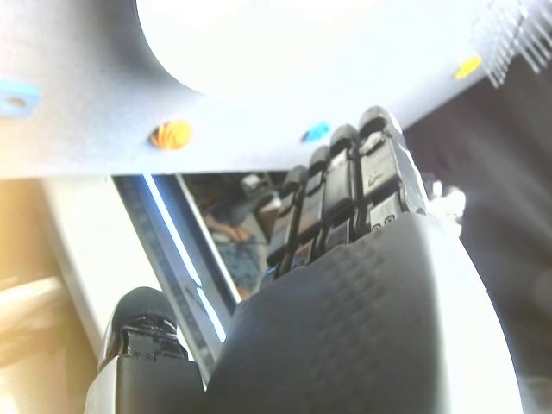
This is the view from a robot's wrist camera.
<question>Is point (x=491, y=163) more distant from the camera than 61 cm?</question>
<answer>yes</answer>
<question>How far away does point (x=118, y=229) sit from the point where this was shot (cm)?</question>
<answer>53.7</answer>
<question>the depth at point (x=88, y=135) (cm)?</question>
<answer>25.4</answer>
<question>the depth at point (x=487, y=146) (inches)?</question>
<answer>33.0</answer>
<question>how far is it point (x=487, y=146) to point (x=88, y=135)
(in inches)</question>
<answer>38.1</answer>
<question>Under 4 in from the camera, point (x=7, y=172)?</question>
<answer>no</answer>
